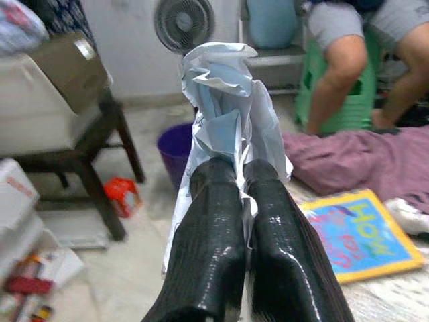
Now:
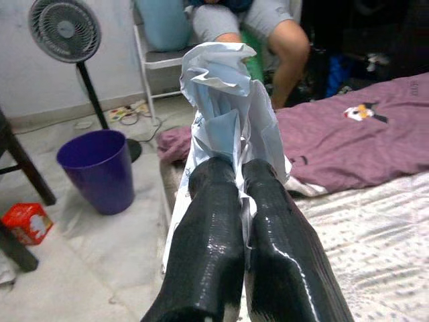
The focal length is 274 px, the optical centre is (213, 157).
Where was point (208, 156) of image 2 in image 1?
moved
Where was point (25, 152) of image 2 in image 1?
[129, 132]
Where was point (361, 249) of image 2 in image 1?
out of view
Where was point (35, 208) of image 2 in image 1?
[129, 184]
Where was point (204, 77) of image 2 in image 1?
moved
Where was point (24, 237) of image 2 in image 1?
[118, 209]
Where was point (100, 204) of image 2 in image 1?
hidden
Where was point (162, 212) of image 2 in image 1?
hidden
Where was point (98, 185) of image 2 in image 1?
hidden
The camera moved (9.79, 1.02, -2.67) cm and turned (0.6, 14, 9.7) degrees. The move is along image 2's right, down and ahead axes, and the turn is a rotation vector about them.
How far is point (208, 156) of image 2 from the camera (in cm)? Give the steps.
Same point in image 1: it moved, so can't triangulate
Estimated depth ≈ 9.9 cm
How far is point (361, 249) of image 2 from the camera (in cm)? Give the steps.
Same point in image 1: out of view, so can't triangulate
Estimated depth ≈ 47.3 cm
